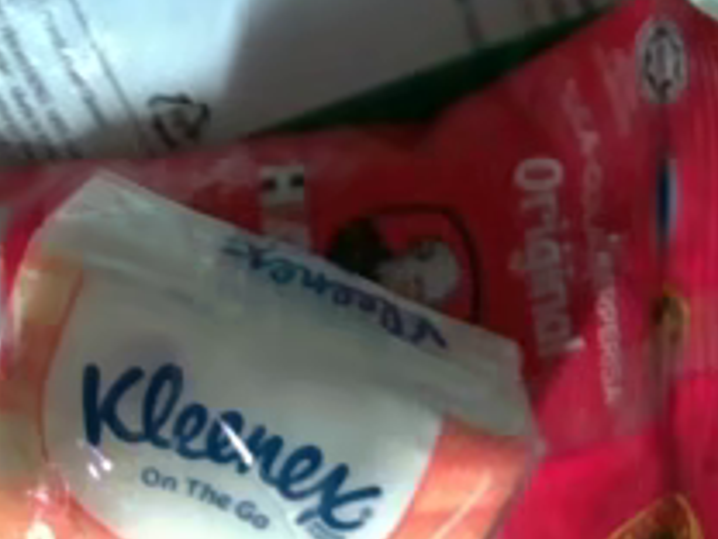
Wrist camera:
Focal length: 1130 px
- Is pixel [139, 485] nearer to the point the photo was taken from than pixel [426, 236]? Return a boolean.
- True
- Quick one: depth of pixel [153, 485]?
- About 0.10 m from the camera.
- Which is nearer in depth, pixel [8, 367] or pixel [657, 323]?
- pixel [8, 367]
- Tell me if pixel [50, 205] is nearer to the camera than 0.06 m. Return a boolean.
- False
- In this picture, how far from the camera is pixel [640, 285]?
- Approximately 0.14 m.
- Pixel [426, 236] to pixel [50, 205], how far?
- About 0.05 m.
